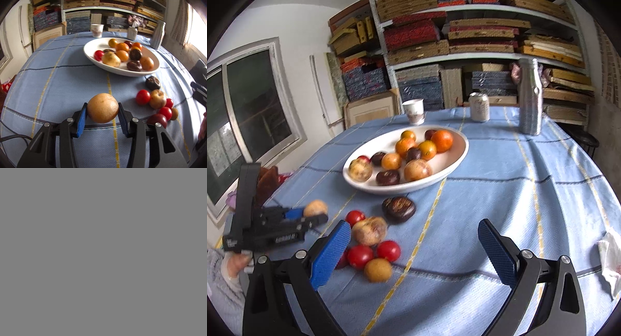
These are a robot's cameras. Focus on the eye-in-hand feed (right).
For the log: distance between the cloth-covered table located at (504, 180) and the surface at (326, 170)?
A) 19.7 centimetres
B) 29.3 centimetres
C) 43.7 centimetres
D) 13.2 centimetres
C)
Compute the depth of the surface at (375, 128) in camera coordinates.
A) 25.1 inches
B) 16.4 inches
A)
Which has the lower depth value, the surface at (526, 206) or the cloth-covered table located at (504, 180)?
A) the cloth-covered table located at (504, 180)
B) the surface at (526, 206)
B)
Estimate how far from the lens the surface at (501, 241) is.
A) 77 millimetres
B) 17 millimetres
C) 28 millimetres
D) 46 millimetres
A)
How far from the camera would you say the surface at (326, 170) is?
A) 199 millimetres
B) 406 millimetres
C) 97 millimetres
B)
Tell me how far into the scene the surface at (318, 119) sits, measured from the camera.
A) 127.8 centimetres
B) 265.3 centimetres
A)
